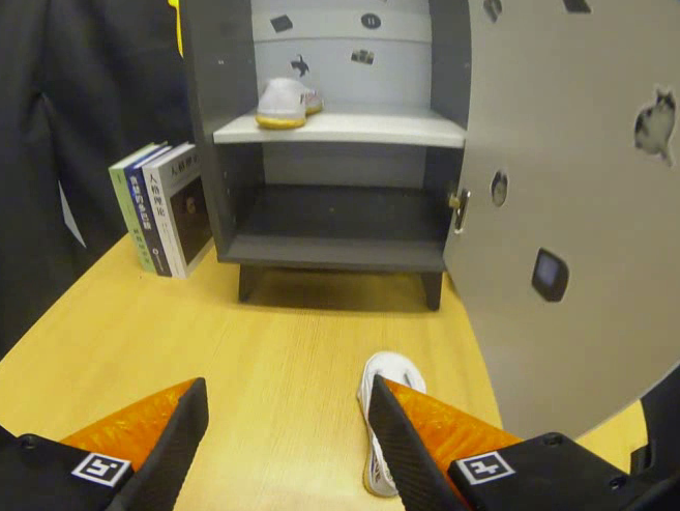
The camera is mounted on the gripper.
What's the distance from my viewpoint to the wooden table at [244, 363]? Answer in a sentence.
In camera coordinates, the wooden table at [244, 363] has a depth of 17.7 inches.
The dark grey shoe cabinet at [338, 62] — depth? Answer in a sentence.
The dark grey shoe cabinet at [338, 62] appears at a camera distance of 21.4 inches.
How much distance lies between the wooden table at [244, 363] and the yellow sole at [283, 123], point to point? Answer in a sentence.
The direct distance between the wooden table at [244, 363] and the yellow sole at [283, 123] works out to 14.7 inches.
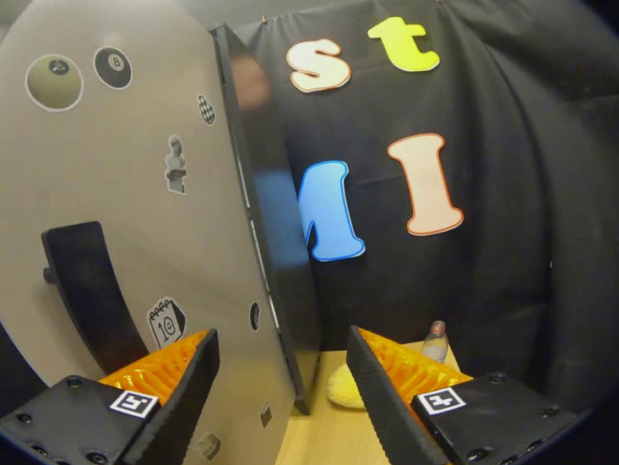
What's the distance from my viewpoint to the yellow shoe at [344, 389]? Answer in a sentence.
In camera coordinates, the yellow shoe at [344, 389] has a depth of 20.6 inches.
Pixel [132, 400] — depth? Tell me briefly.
Pixel [132, 400] appears at a camera distance of 2.4 inches.
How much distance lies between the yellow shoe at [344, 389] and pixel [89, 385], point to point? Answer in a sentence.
The direct distance between the yellow shoe at [344, 389] and pixel [89, 385] works out to 23.4 inches.
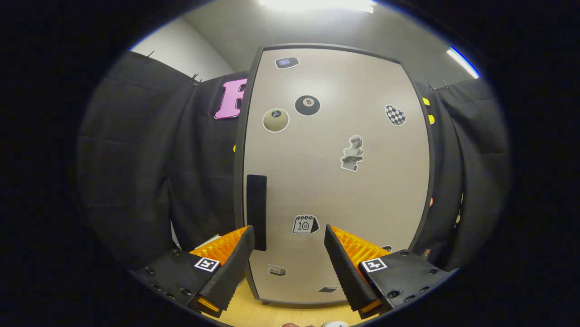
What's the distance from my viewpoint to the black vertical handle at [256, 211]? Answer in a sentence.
In camera coordinates, the black vertical handle at [256, 211] has a depth of 8.9 inches.
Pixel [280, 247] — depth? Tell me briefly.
Pixel [280, 247] appears at a camera distance of 9.6 inches.
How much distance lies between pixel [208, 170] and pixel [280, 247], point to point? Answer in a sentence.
The direct distance between pixel [208, 170] and pixel [280, 247] works out to 26.6 inches.
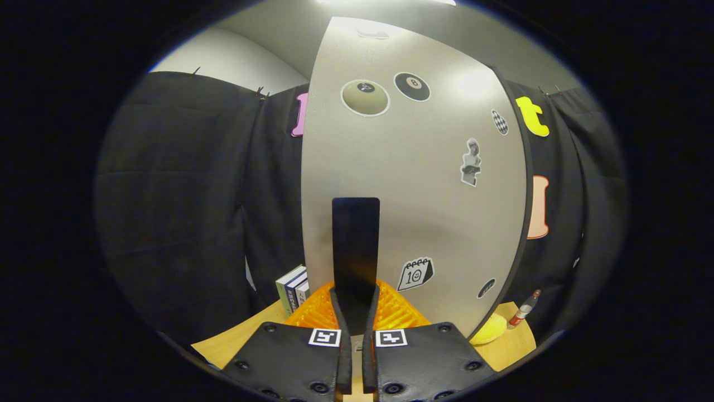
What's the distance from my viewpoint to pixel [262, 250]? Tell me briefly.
In camera coordinates, pixel [262, 250] has a depth of 32.9 inches.
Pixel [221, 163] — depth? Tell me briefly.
Pixel [221, 163] appears at a camera distance of 29.3 inches.
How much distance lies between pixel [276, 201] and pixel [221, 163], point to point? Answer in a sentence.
The direct distance between pixel [276, 201] and pixel [221, 163] works out to 16.8 inches.
